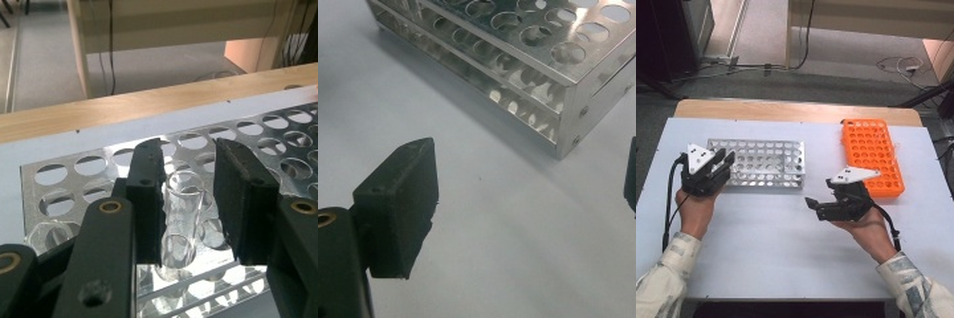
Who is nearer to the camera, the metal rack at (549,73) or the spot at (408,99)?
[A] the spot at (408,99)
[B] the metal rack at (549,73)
B

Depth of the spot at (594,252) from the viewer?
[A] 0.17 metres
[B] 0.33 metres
A

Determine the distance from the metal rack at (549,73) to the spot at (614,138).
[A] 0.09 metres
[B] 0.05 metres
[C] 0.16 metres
A

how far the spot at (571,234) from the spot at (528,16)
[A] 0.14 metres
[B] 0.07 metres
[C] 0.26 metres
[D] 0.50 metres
A

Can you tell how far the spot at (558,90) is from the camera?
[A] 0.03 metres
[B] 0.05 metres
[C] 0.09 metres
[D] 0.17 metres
D

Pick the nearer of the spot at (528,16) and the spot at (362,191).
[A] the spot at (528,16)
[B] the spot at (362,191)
B

